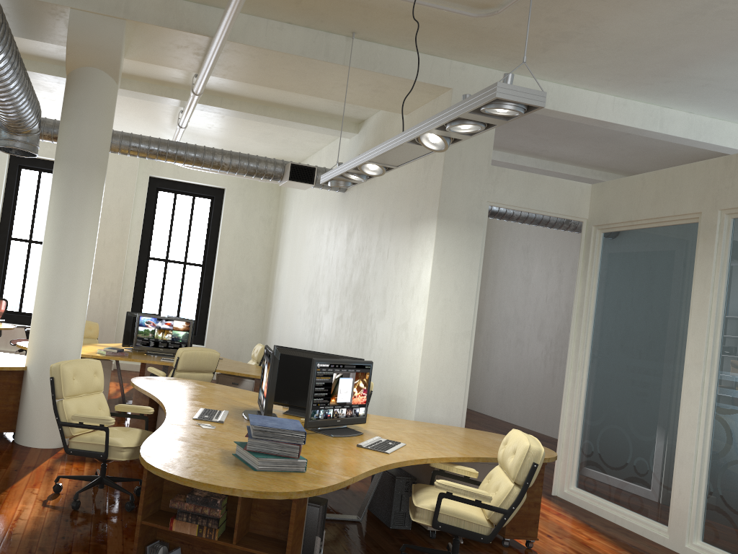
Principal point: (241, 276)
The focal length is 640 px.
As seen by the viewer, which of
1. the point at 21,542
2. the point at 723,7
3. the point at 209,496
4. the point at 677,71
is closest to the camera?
the point at 209,496

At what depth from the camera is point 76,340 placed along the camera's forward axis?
6.27 meters

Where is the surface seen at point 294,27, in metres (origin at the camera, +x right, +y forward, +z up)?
(0.53, 6.37, 2.48)

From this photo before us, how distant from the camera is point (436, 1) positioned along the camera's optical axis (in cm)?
557

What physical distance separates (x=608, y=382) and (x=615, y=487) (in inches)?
40.3

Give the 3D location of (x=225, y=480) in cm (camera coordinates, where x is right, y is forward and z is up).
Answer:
(-8, 316, -100)

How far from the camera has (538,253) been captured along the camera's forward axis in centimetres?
1229

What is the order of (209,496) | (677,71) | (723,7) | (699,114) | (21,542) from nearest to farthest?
(209,496)
(21,542)
(723,7)
(677,71)
(699,114)

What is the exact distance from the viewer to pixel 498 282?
44.0 feet

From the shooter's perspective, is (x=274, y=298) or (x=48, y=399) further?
(x=274, y=298)

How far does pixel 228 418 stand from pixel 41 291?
246 cm

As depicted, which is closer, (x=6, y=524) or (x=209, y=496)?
(x=209, y=496)

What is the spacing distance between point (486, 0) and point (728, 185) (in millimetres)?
2586

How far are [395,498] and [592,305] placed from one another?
11.2 ft

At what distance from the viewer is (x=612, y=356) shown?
6510 mm

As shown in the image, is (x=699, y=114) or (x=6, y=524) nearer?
(x=6, y=524)

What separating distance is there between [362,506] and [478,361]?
947 centimetres

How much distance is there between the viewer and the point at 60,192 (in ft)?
20.4

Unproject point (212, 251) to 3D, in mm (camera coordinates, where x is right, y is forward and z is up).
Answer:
(-608, 13366, 535)

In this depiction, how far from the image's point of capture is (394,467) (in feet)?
13.3

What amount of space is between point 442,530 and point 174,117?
26.0 feet

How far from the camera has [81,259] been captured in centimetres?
624

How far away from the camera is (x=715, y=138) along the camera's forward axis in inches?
290
